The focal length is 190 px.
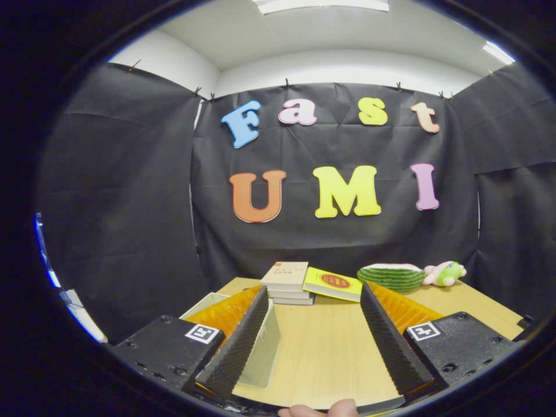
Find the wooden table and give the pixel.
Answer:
[324, 353]

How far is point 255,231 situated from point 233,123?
763 millimetres

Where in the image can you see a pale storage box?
(266, 347)

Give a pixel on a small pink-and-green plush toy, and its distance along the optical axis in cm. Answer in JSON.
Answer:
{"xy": [444, 273], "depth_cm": 49.1}

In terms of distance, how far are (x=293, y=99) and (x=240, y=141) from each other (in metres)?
0.44

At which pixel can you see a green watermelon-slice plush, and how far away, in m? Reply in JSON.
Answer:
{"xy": [391, 277], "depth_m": 0.593}

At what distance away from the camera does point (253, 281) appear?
0.93 meters

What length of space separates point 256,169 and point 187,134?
560 millimetres

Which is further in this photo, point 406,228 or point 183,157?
point 183,157

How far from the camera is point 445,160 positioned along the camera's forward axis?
71.8cm

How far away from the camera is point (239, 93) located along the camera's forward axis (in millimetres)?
1030

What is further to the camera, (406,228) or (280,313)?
(406,228)

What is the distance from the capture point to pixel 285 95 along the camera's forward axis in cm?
98.9

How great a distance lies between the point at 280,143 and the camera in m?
0.99

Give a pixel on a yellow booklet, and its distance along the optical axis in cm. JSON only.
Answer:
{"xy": [334, 284], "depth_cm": 64.3}

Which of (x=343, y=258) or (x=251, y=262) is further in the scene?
(x=251, y=262)

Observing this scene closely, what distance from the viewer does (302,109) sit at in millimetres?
968

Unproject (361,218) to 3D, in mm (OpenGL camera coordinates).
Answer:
(427, -60, -898)

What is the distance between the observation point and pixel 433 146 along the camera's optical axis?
0.74 metres

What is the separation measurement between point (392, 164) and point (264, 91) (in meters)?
0.97

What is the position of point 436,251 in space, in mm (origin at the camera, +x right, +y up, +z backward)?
(896, -292, -757)

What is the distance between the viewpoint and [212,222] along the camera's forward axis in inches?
41.53
